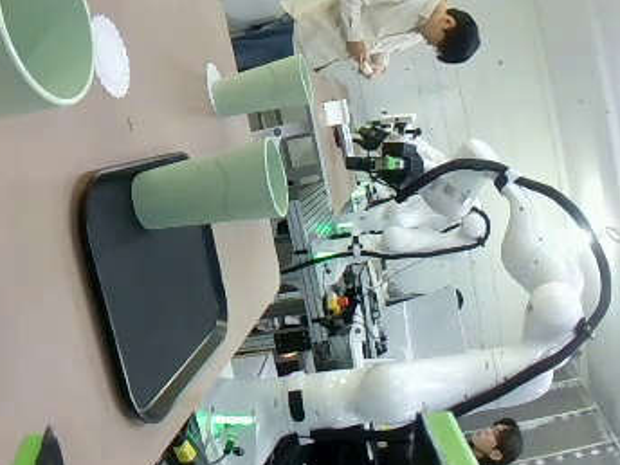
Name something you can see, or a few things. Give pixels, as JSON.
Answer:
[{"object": "bare coaster", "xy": [109, 54]}]

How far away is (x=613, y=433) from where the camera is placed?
4.448 metres

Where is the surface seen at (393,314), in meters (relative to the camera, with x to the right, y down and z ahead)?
(0.379, 0.367, 2.912)

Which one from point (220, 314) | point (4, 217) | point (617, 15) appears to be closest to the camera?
point (4, 217)

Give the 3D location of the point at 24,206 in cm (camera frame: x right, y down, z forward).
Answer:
(-23.1, -2.0, 49.7)

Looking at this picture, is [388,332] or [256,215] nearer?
[256,215]

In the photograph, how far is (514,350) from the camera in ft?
3.687

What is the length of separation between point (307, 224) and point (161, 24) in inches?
71.76

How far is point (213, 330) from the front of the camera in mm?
876

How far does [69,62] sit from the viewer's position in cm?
31.4

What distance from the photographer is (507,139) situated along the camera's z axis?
521.0cm

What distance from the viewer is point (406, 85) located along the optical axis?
17.156ft

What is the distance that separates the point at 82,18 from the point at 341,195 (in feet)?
8.297

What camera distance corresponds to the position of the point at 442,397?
108.7 centimetres

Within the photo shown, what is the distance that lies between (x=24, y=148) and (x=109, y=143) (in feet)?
0.522

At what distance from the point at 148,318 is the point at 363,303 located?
2.506 metres

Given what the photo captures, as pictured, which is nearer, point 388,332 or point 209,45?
point 209,45

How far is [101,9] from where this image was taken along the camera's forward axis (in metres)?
0.690
